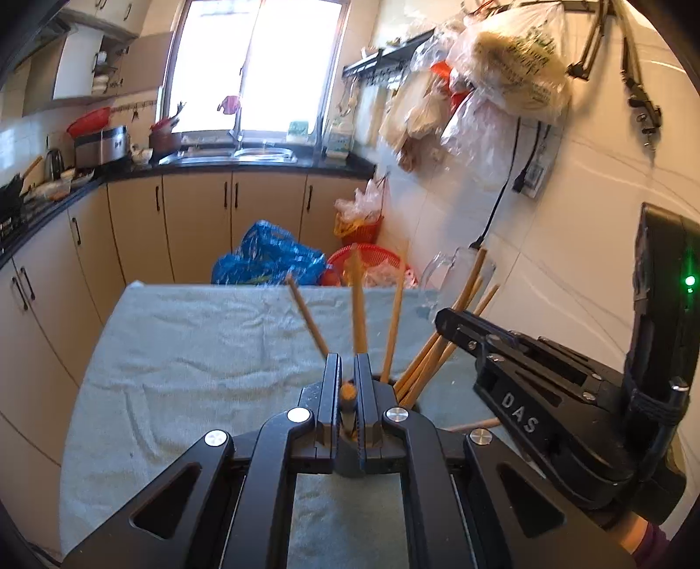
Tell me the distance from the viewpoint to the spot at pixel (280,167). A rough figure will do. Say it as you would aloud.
One hundred sixteen centimetres

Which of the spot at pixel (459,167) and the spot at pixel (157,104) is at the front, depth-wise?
The spot at pixel (459,167)

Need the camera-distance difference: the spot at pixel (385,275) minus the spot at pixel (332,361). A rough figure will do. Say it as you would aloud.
Seventy-nine centimetres

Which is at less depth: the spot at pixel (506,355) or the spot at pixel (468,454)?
The spot at pixel (468,454)

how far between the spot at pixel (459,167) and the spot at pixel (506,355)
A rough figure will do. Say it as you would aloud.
Seventy-seven centimetres

